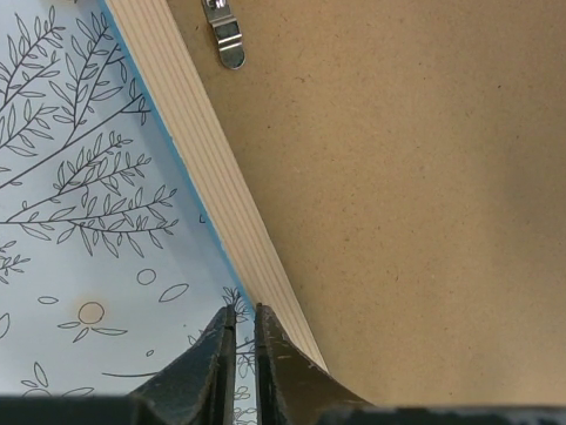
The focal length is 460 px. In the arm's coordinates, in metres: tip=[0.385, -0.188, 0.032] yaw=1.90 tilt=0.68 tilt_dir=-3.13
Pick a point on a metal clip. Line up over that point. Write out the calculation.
Metal clip: pixel (228, 35)
Spot straight below the gripper: (230, 300)
Offset right in the picture ≈ -0.002 m
Offset up in the picture ≈ 0.086 m
Picture right, in the arm's axes = (cos(yaw), sin(yaw)) = (cos(1.90), sin(1.90)) = (-0.323, 0.946)
Picture up, in the arm's axes = (-sin(yaw), cos(yaw)) = (-0.946, -0.323)
Move = offset right × picture right + offset up × picture up = -0.002 × (-0.323, 0.946) + 0.086 × (-0.946, -0.323) = (-0.081, -0.030) m
Goal = tip + move = (0.385, -0.188) + (-0.081, -0.030) = (0.304, -0.218) m
Length of the move = √((-0.081)² + (-0.030)²) = 0.086 m
Lined up already (within 0.02 m)? 0.086 ≥ 0.02, so no
